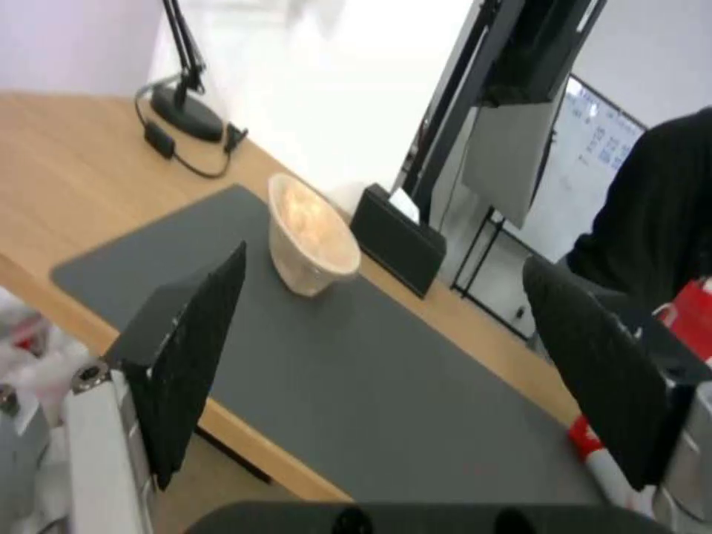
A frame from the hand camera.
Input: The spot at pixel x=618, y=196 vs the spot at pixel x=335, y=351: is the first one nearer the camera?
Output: no
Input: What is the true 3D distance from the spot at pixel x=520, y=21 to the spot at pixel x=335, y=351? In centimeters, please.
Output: roughly 90.7 cm
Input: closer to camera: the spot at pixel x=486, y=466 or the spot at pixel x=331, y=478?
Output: I'd say the spot at pixel x=331, y=478.
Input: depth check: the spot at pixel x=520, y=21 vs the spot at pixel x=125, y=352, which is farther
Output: The spot at pixel x=520, y=21 is further away.
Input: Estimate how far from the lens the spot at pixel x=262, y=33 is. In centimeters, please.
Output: Roughly 81.8 cm from the viewpoint.
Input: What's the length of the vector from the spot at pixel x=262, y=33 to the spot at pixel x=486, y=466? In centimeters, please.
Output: Around 79.0 cm, point to point.
